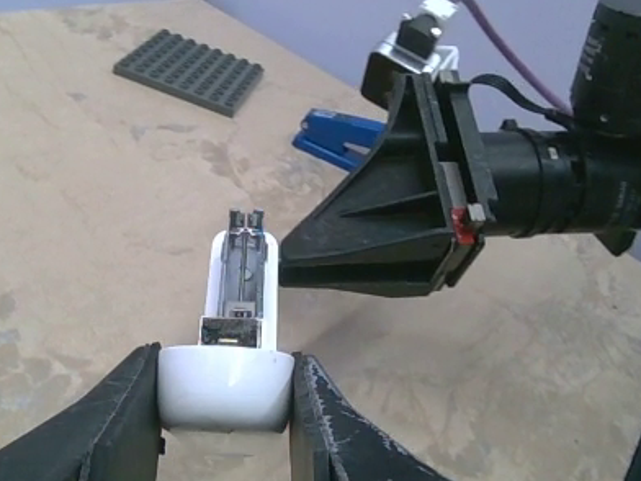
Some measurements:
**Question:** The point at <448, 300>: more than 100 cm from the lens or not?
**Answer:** no

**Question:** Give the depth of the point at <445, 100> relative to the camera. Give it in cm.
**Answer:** 32.9 cm

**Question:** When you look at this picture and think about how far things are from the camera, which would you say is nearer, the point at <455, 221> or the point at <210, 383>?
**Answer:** the point at <210, 383>

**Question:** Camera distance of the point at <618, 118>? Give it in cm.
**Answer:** 31.8 cm

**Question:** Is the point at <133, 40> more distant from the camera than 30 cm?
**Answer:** yes

